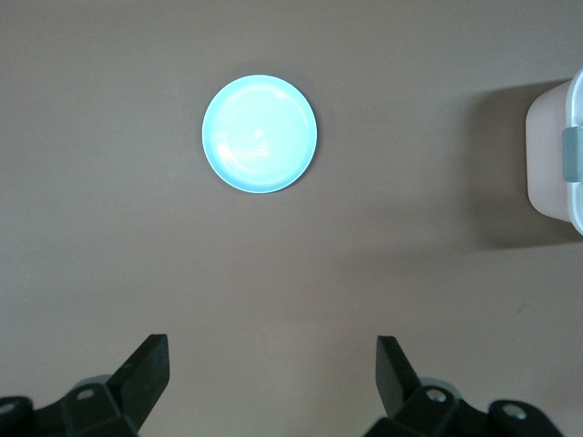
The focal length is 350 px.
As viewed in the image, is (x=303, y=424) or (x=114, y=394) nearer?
(x=114, y=394)

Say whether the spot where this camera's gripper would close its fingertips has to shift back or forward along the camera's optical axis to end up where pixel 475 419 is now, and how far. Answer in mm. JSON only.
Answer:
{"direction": "back", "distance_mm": 62}

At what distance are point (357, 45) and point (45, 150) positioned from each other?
55.4cm

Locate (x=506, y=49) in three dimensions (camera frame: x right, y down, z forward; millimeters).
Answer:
(328, -268, 542)

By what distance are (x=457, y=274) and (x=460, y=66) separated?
336 millimetres

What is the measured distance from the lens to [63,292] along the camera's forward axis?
0.638 m

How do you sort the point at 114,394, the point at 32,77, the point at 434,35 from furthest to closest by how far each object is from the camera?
the point at 32,77, the point at 434,35, the point at 114,394

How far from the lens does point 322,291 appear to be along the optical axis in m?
0.612

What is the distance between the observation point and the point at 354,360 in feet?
2.053

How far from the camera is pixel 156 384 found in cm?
14.0

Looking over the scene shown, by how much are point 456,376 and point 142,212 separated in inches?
24.50

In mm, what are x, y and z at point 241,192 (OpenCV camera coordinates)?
(-88, -50, 595)

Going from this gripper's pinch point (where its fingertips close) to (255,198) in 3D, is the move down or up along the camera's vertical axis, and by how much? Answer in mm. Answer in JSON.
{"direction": "up", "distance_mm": 103}

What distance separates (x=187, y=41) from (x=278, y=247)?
36.7 centimetres

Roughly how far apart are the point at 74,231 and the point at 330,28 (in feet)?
1.818

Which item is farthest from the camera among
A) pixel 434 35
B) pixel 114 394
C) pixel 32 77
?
pixel 32 77

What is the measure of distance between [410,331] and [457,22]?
0.508 meters

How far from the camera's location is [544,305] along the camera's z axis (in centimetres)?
59.4

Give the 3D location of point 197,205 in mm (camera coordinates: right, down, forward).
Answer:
(-166, -29, 602)

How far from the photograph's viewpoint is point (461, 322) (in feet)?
1.989

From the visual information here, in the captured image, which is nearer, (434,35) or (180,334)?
(434,35)

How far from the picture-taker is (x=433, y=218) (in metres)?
0.584

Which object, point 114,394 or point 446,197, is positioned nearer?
point 114,394

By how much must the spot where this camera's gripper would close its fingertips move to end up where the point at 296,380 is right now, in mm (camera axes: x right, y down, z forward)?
(14, 224, 473)

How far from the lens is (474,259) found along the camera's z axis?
59.0cm

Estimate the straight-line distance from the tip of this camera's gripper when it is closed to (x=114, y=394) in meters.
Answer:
0.070

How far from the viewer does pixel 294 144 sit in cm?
57.4
